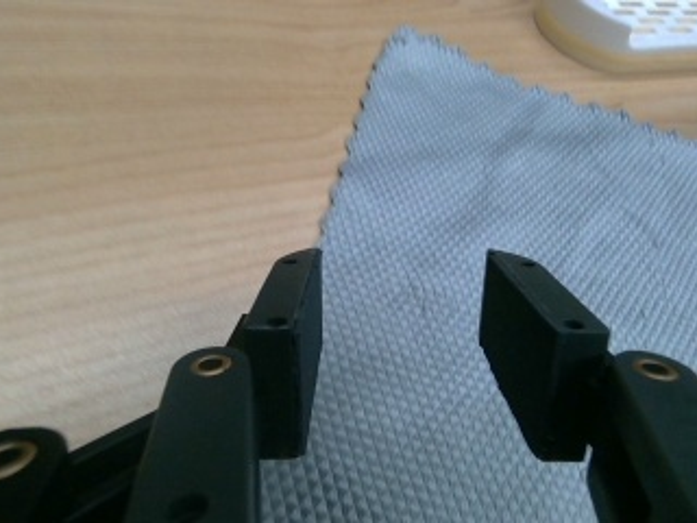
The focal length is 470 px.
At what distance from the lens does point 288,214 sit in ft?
0.506

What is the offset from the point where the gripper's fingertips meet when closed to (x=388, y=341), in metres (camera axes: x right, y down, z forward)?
(0.000, 0.016, 0.026)

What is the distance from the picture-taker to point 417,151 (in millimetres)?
182

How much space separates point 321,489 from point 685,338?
133mm

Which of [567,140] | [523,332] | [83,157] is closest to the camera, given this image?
[523,332]

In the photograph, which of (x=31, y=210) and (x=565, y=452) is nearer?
(x=565, y=452)

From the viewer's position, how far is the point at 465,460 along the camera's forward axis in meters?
0.124

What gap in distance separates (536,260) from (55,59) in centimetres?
18.5

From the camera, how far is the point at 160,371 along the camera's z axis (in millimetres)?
120

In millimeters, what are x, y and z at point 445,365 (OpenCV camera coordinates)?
(29, 30, 139)

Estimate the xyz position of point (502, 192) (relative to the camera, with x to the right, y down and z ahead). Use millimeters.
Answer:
(59, -26, 180)

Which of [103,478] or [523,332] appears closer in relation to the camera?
[103,478]

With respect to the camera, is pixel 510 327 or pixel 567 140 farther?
pixel 567 140

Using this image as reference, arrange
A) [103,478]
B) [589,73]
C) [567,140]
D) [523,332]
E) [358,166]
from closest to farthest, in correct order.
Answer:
[103,478]
[523,332]
[358,166]
[567,140]
[589,73]

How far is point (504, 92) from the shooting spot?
21.6 centimetres

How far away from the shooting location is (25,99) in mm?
157

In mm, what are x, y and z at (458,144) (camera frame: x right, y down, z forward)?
(44, -47, 190)

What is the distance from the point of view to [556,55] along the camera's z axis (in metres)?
0.246

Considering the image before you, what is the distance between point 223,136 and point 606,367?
140 millimetres

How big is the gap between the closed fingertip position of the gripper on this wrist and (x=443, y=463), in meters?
0.048

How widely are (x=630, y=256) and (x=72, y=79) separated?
8.35 inches

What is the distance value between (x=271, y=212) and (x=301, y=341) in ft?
0.276

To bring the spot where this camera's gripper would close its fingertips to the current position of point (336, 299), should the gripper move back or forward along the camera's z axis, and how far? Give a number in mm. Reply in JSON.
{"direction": "forward", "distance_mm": 30}

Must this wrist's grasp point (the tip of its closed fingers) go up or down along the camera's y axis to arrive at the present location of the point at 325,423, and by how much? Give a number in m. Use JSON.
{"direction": "down", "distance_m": 0.035}

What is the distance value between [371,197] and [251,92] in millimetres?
63

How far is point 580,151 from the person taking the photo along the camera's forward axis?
8.01 inches

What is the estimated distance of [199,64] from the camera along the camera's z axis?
18.3 cm
